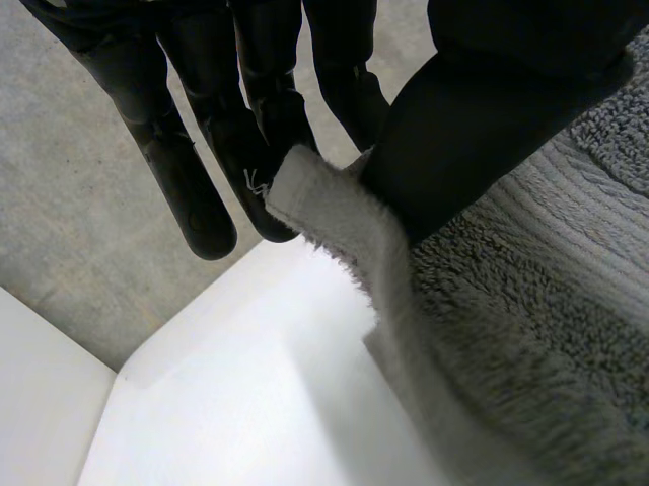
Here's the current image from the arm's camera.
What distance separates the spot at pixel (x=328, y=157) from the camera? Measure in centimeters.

59.2

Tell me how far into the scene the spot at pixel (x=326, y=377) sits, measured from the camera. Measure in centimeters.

25.8

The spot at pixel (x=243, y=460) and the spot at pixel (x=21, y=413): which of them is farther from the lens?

spot at pixel (x=21, y=413)

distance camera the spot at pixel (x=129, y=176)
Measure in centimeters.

52.4

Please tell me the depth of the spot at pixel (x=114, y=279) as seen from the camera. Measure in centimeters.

55.3

